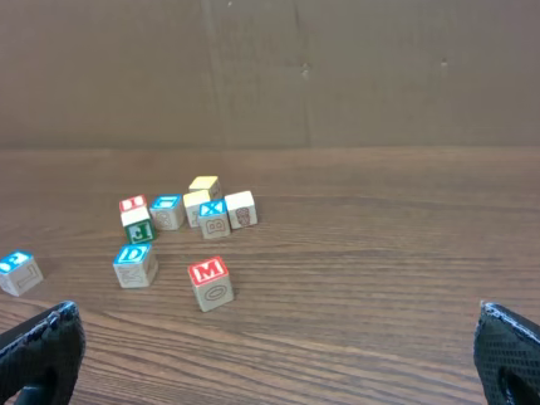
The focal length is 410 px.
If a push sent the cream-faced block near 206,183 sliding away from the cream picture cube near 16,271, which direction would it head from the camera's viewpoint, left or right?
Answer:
right
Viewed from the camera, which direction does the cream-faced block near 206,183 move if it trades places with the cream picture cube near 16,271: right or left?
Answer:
left
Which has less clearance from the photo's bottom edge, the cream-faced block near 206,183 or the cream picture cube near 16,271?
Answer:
the cream picture cube
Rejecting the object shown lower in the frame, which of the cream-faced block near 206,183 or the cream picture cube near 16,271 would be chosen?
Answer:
the cream-faced block
